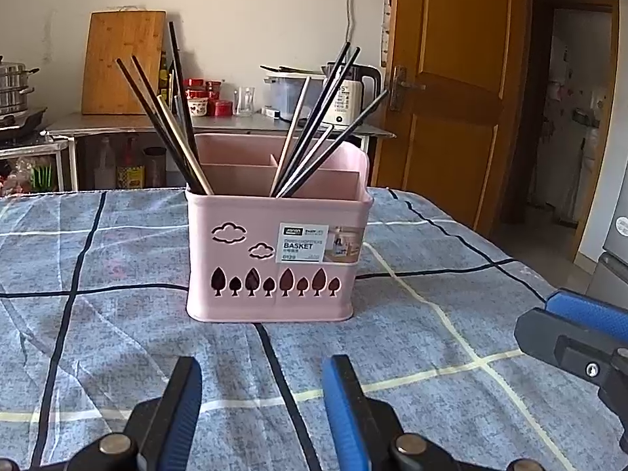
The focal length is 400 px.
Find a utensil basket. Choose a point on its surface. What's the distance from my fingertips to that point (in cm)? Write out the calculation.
Where the fingertips would meet: pixel (259, 368), depth ≈ 13.1 cm
Utensil basket: pixel (274, 258), depth ≈ 31.9 cm
Ahead = object depth - fingertip depth = 31.9 - 13.1 = 18.8 cm
Right of the fingertips ≈ 1.2 cm
Down from the fingertips ≈ -3.8 cm
Total distance = √(ahead² + right² + down²) = √(18.8² + 1.2² + (-3.8)²) = 19.2 cm
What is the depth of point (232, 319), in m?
0.338
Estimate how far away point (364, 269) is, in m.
0.429
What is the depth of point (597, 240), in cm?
210.1
